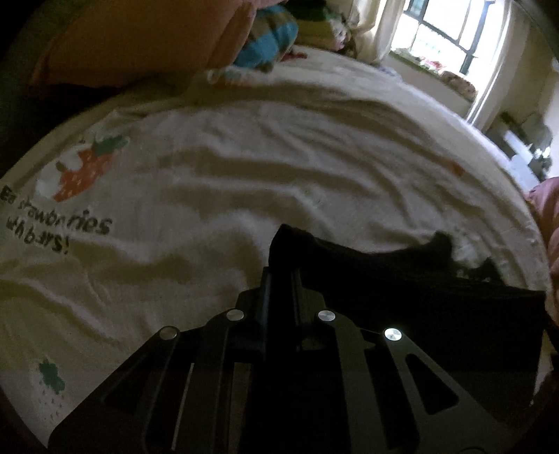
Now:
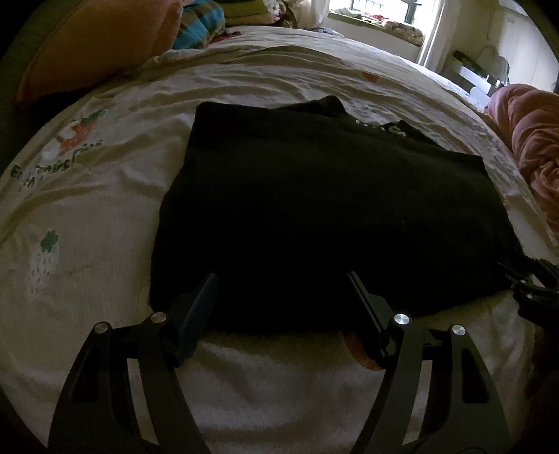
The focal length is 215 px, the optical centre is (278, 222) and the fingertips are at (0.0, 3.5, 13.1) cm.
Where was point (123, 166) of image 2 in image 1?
[146, 310]
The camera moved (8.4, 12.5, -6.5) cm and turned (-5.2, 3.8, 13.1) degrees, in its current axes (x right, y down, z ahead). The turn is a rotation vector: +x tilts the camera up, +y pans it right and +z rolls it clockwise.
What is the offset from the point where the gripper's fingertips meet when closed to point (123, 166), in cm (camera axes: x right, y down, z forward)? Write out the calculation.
Match in image 1: (146, 310)
Lens distortion: too large to triangulate
Depth ≈ 17.6 cm
Right of the camera ≈ -16.2 cm
Down from the camera ≈ -5.8 cm
From the fingertips = (right, down, depth) - fingertips = (-16.2, -5.8, 17.6) - (0.0, 3.5, 13.1) = (-16.2, -9.3, 4.5) cm
Between the fingers? no
